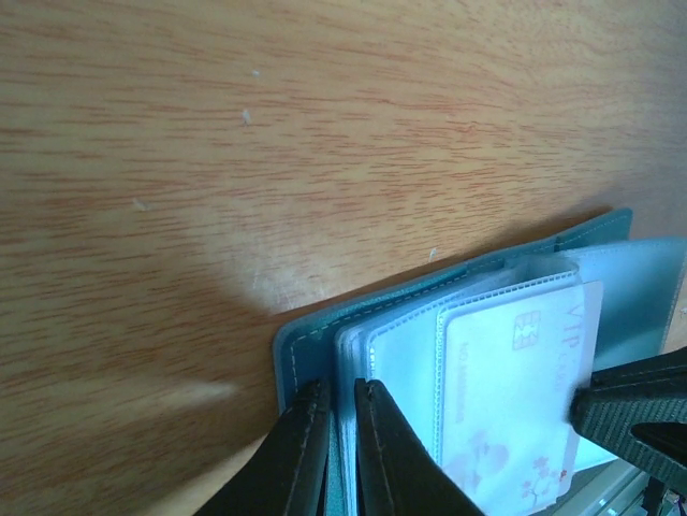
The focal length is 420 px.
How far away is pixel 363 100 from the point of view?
8.7cm

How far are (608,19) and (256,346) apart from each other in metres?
0.14

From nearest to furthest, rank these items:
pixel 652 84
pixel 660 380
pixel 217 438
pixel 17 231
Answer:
pixel 17 231, pixel 217 438, pixel 660 380, pixel 652 84

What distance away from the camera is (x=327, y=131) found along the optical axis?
84 millimetres

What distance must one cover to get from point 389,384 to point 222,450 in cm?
4.0

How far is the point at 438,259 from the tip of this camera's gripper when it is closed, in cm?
4.6

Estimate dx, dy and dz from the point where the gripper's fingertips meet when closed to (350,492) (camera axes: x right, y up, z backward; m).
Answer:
(0.002, -0.027, -0.011)

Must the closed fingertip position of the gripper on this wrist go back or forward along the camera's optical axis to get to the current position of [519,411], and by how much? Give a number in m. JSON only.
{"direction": "forward", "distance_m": 0.034}

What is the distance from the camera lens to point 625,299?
0.15 metres

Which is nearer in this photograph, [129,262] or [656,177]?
[129,262]

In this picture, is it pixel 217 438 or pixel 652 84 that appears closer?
pixel 217 438

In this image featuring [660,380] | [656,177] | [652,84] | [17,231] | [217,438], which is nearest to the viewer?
[17,231]

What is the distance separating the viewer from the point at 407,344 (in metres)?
0.10

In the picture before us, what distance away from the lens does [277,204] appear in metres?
0.08

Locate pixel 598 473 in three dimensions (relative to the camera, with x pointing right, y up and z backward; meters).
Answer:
(0.166, -0.140, -0.267)

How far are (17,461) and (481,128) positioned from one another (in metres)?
0.12

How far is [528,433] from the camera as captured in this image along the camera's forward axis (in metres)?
0.14

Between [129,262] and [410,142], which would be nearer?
[129,262]

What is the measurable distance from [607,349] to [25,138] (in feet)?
0.60

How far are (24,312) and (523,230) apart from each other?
12.9 cm

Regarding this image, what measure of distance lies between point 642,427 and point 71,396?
0.518 ft

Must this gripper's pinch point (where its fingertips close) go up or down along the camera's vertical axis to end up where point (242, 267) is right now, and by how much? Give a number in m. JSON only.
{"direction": "up", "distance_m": 0.031}

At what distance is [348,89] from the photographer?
84 mm

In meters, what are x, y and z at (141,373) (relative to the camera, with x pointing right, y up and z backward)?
(-0.036, -0.021, -0.075)

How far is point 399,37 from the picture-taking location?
0.09m

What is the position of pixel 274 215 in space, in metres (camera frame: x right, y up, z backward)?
(-0.013, 0.008, -0.082)

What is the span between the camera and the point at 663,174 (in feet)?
0.62
